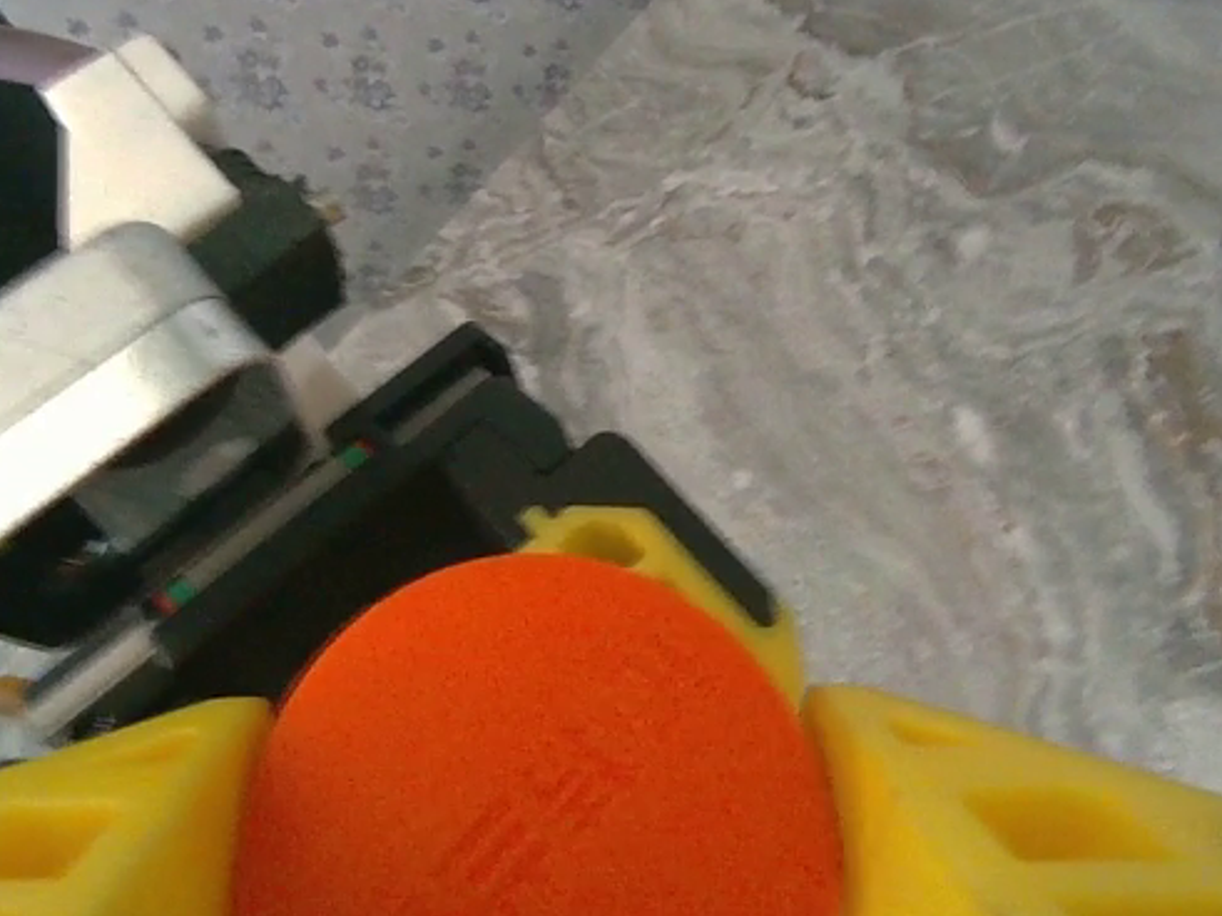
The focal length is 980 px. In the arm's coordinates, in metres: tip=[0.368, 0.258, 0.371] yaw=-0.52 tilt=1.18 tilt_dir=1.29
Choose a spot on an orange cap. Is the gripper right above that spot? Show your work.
Orange cap: pixel (533, 765)
Spot straight below the gripper: (539, 737)
Error right in the image ≈ 0.006 m
Error up in the image ≈ -0.006 m
Image right, in the arm's axes = (cos(yaw), sin(yaw)) = (cos(-0.52), sin(-0.52)) = (0.868, -0.497)
Image up, in the arm's axes = (-sin(yaw), cos(yaw)) = (0.497, 0.868)
Move = error right × image right + error up × image up = 0.006 × (0.868, -0.497) + (-0.006) × (0.497, 0.868) = (0.002, -0.008) m
New position = tip + move = (0.368, 0.258) + (0.002, -0.008) = (0.370, 0.250) m
Distance to move = √(0.002² + (-0.008)²) = 0.008 m
Lined up (within 0.02 m)? 0.008 < 0.02, so yes
